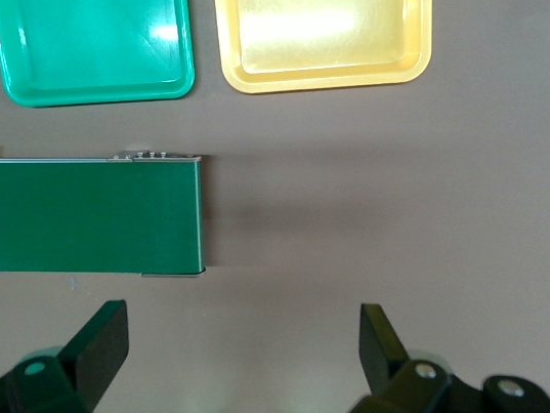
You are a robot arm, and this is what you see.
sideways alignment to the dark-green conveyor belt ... 25 cm left.
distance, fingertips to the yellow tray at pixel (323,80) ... 40 cm.
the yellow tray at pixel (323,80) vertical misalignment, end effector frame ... 13 cm up.
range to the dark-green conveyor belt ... 50 cm.
